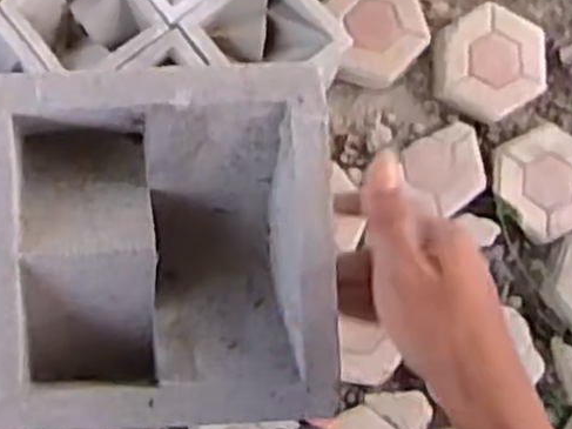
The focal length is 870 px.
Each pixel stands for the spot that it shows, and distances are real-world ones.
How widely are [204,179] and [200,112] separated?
0.140 ft

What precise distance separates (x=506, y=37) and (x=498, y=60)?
44 mm

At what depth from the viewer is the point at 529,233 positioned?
1.71 m

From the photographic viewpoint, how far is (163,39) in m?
1.39

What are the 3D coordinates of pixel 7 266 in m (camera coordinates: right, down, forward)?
(-0.154, 0.028, 0.464)

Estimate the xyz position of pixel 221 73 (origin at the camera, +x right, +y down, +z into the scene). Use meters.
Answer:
(-0.037, -0.078, 0.488)

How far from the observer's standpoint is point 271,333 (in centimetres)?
50.7

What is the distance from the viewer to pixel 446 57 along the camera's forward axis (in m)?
1.71

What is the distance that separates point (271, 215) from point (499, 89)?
128.1 centimetres

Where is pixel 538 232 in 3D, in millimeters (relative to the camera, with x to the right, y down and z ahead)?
(461, 36, 1711)

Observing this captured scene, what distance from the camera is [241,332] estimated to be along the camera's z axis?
0.51 meters

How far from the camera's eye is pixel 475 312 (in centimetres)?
45.0

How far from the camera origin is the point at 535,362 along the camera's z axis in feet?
5.42

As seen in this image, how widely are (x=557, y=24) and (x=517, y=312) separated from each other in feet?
1.87

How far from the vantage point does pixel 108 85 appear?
48.2 cm

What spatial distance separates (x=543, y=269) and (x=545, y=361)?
17.2cm

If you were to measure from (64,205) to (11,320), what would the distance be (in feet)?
0.25

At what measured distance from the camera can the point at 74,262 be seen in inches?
18.86
